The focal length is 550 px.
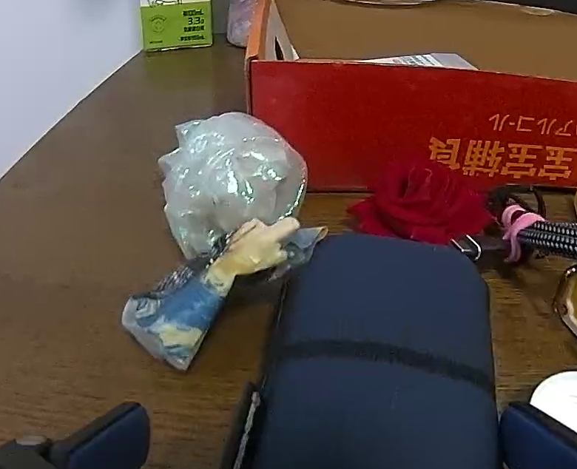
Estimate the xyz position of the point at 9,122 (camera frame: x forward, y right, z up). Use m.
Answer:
(0.726, -0.409, 0.168)

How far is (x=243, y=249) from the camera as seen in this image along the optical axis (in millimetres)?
185

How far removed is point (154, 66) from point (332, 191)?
0.293 metres

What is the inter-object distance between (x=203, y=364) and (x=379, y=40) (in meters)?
0.358

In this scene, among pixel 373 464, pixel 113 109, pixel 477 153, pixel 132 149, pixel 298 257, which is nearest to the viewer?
pixel 373 464

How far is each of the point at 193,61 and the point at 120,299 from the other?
0.341 meters

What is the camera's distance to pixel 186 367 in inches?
7.53

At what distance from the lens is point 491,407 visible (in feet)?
0.454

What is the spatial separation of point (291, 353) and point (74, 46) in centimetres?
64.2

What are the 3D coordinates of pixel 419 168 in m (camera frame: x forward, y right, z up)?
(0.238, 0.057, 0.030)

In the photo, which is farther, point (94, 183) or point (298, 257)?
point (94, 183)

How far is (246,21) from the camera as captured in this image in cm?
51.7

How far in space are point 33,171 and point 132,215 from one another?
101mm

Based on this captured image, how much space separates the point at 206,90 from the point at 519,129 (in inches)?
10.09

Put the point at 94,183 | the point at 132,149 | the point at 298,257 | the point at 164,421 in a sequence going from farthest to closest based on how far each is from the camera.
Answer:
the point at 132,149 > the point at 94,183 > the point at 298,257 > the point at 164,421

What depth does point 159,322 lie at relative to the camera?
177 mm

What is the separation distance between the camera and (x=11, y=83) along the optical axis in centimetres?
69.2

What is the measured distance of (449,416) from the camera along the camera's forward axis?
5.19 inches

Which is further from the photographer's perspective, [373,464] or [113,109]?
[113,109]

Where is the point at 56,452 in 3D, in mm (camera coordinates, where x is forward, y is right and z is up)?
(98, -47, -43)

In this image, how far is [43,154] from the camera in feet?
1.130

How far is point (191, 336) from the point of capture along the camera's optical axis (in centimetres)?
17.3

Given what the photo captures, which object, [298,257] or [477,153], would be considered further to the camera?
[477,153]
